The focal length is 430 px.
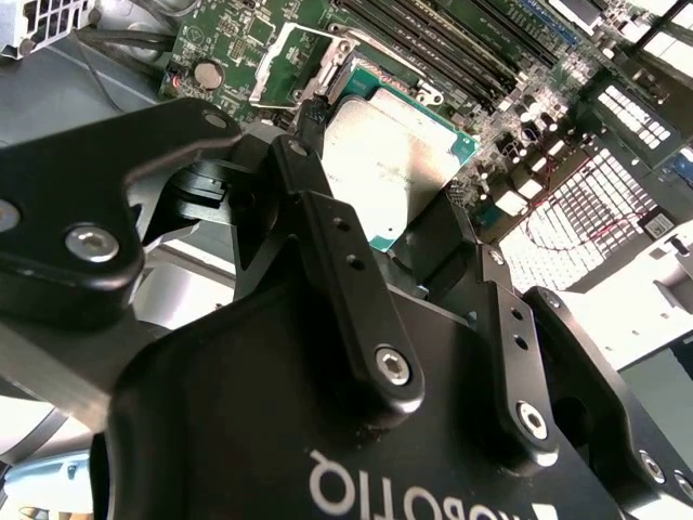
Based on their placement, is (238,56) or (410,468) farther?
(238,56)

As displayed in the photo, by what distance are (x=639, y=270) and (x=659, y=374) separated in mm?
1820

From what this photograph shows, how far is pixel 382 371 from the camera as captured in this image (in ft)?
0.222

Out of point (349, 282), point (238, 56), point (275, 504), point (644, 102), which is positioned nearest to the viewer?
point (275, 504)

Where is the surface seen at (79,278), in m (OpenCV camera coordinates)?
(-0.038, 0.003, 0.060)

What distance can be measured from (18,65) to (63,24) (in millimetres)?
40

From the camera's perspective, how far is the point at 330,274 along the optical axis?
80 mm

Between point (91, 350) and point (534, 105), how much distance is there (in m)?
0.348

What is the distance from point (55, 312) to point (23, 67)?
1.029 ft

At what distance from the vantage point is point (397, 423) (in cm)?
6.9

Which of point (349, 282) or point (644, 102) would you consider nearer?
point (349, 282)

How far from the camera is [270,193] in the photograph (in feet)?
0.369

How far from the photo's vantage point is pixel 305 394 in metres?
0.068

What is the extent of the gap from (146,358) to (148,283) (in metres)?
0.422

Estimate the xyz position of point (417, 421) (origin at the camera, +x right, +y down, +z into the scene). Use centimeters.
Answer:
(1.3, 2.8, 7.4)

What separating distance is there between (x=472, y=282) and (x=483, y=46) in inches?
9.89

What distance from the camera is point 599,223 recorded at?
293 millimetres

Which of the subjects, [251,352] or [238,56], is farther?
[238,56]

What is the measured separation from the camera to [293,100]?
34.1 cm

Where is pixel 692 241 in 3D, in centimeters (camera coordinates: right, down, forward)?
(19.1, -1.0, 23.3)

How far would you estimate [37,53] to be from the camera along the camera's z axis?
0.301 metres

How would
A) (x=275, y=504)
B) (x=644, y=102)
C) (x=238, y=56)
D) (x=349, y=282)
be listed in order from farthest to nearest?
(x=238, y=56) → (x=644, y=102) → (x=349, y=282) → (x=275, y=504)

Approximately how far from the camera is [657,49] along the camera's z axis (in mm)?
292
